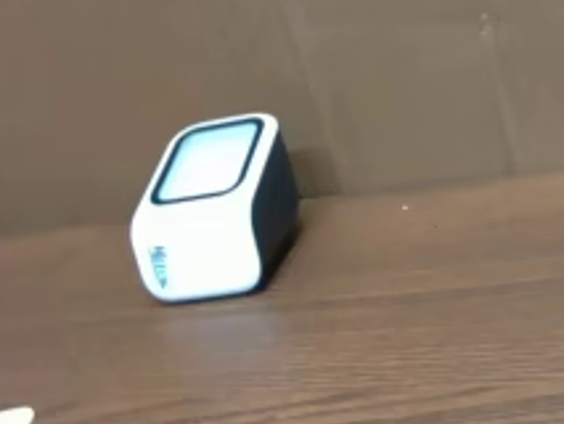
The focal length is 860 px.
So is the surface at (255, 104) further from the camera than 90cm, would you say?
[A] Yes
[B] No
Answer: B
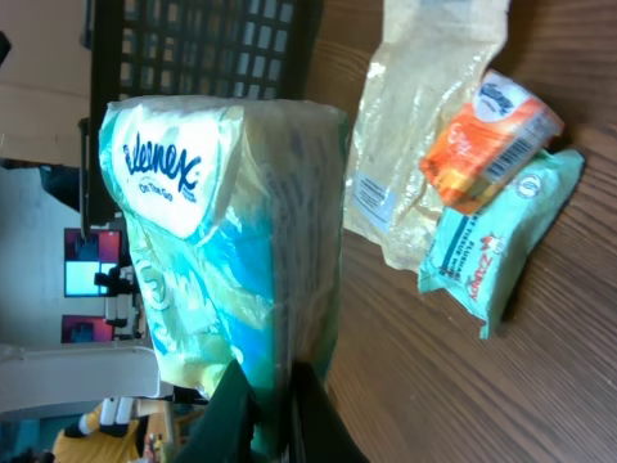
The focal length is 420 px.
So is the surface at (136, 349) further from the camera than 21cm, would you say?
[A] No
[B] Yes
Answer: B
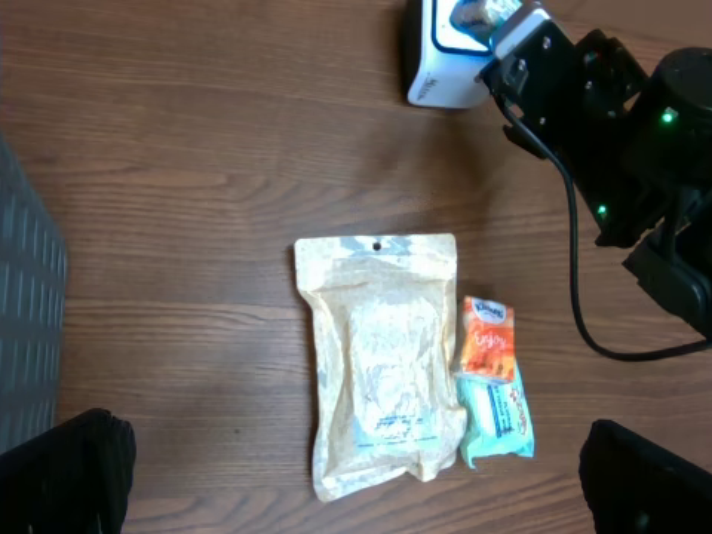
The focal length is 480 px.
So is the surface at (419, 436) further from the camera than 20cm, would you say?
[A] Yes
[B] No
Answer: A
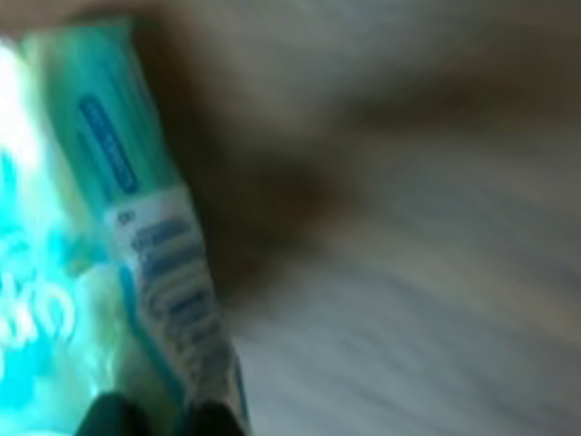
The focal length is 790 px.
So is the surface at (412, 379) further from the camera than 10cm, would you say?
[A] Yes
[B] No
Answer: A
